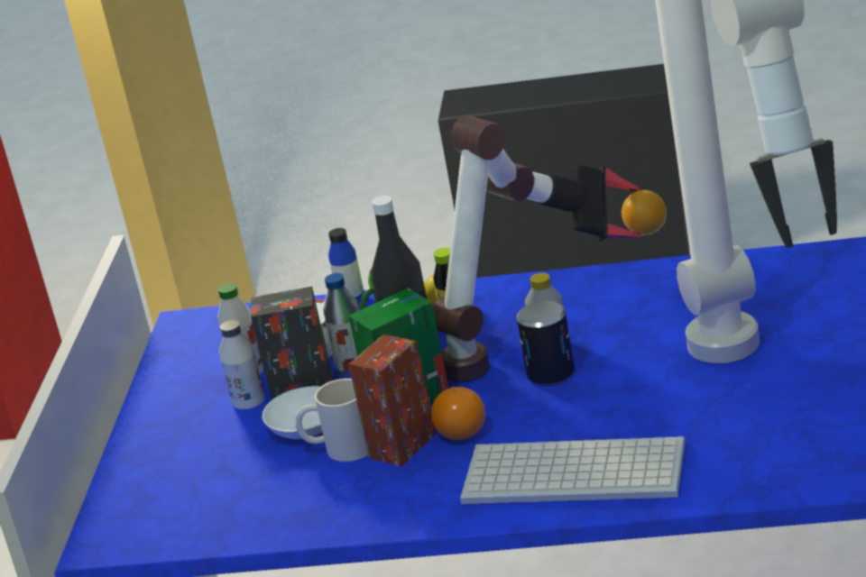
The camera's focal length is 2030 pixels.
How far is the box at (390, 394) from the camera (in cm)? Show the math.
Actual size ≈ 18.4 cm
Edges: (379, 338), (405, 462)
Apparent size = √((405 − 379)² + (462 − 338)²) = 127 px
Distance from the camera = focal length × actual size / apparent size = 2030 × 18.4 / 127 = 294.1 cm
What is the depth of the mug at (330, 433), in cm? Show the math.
Actual size ≈ 10.7 cm
Edges: (320, 388), (336, 459)
Apparent size = √((336 − 320)² + (459 − 388)²) = 73 px
Distance from the camera = focal length × actual size / apparent size = 2030 × 10.7 / 73 = 297.5 cm
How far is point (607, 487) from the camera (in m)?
2.771
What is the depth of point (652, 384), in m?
3.009
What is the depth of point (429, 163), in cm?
559.9
